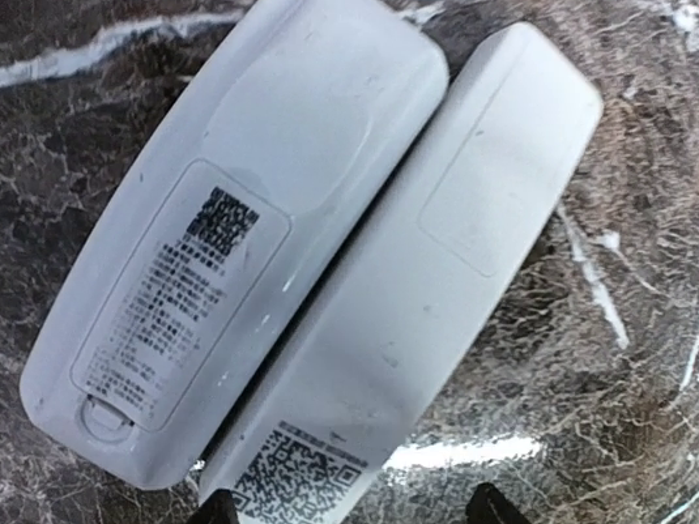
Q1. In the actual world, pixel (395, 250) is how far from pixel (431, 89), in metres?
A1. about 0.037 metres

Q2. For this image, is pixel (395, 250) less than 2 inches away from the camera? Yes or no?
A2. no

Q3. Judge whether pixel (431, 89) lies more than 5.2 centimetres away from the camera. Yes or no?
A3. yes

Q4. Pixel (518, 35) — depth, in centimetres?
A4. about 9.6 centimetres

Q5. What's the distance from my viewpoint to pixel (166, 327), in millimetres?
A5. about 86 millimetres

